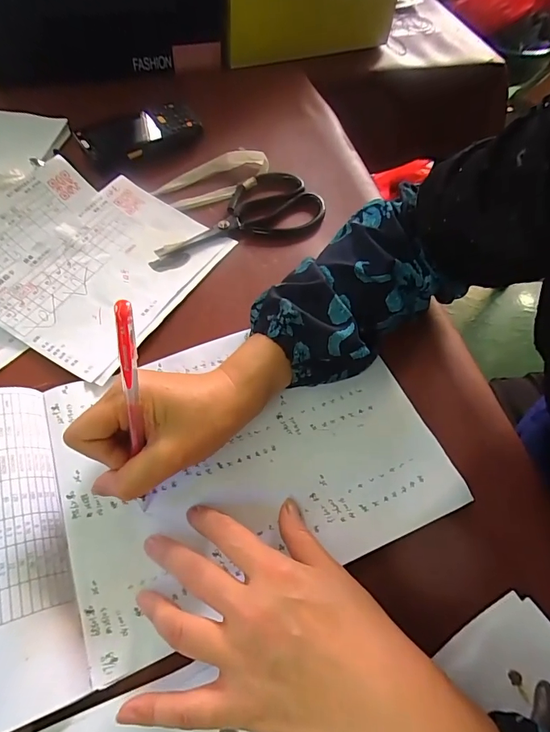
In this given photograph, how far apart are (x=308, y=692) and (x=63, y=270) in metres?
0.39

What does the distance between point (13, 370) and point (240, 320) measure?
0.20 meters

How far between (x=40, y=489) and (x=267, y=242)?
311mm

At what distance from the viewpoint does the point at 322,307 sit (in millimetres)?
314

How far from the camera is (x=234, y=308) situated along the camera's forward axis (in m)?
0.39

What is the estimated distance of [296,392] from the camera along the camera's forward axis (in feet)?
1.15

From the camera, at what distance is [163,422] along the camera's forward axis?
0.862 feet

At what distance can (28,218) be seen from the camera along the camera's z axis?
1.346ft

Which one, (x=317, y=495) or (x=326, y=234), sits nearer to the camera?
(x=317, y=495)

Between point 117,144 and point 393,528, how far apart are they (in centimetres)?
49.1

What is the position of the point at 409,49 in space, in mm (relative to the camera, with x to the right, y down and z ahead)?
(248, -588, 756)

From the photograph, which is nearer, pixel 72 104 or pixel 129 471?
pixel 129 471

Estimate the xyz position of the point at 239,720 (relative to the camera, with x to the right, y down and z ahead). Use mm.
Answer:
(-18, 175, 201)

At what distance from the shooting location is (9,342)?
1.176ft

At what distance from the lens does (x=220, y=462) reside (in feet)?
1.05

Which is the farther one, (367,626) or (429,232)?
(429,232)

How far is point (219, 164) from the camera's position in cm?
48.8

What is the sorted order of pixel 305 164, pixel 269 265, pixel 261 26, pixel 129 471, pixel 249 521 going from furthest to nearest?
pixel 261 26, pixel 305 164, pixel 269 265, pixel 249 521, pixel 129 471

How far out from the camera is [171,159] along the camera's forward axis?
49.9 cm

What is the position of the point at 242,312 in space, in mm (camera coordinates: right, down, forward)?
(-31, -51, 387)

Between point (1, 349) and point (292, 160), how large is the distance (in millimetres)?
385

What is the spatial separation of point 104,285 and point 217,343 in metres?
0.13

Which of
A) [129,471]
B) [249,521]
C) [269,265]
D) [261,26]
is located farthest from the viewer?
[261,26]
